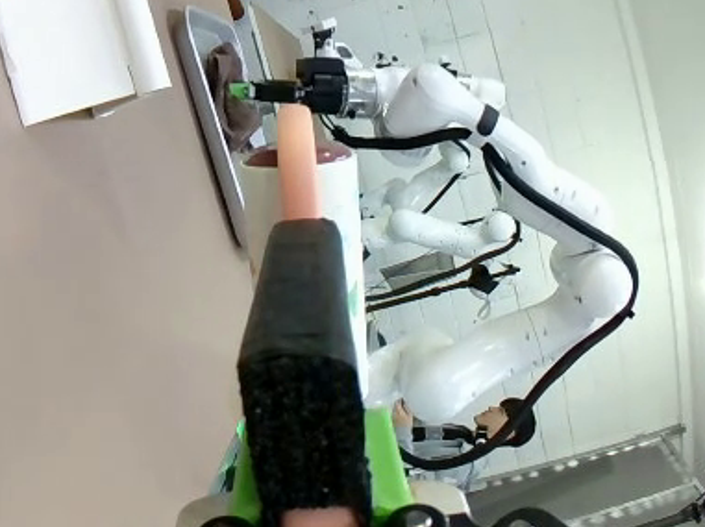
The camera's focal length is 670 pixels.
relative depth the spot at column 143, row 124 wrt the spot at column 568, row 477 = -12.0 ft
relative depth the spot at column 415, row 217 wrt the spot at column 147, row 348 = 6.0 ft
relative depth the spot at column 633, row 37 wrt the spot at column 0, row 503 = 11.0 ft
